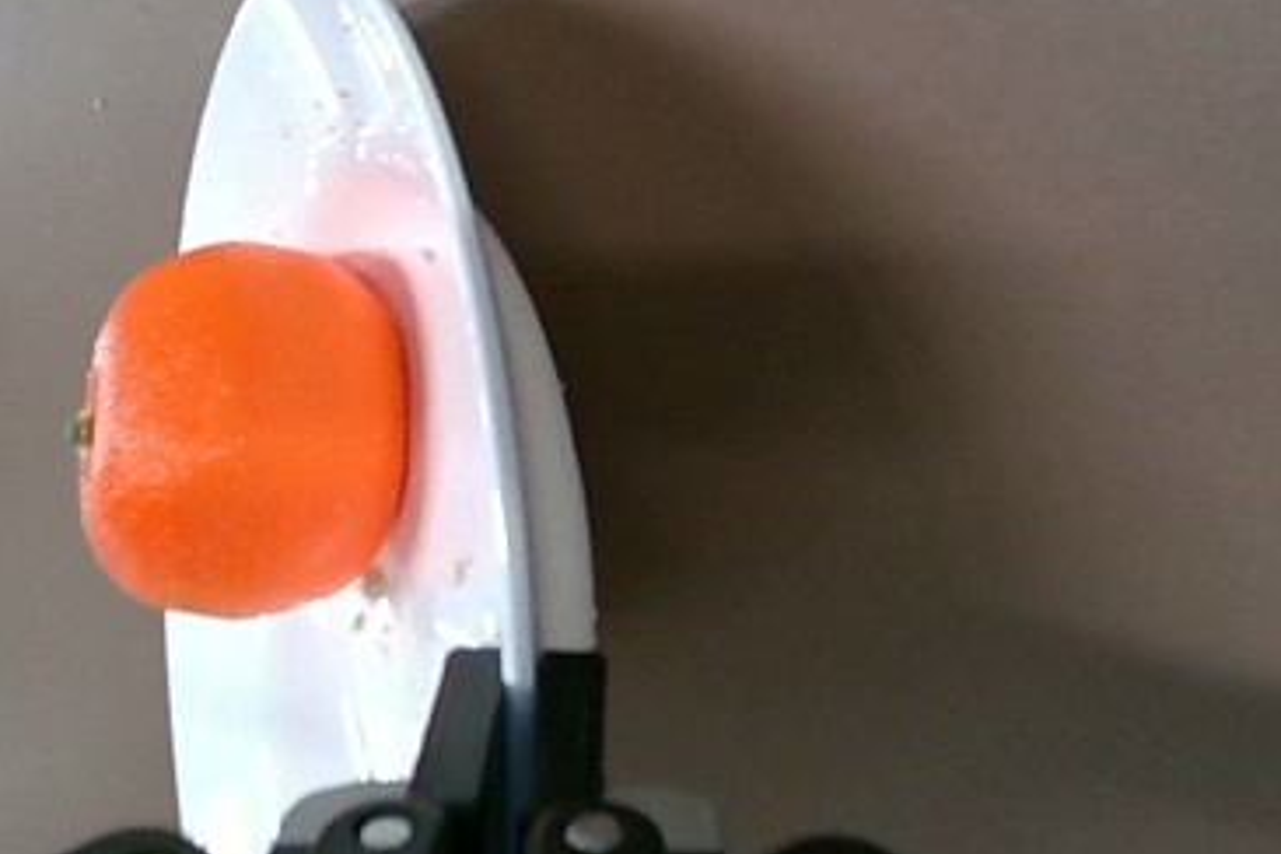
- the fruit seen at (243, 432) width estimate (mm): 55
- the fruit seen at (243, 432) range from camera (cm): 21.4
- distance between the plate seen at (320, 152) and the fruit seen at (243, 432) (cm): 5.8
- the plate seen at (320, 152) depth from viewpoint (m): 0.248
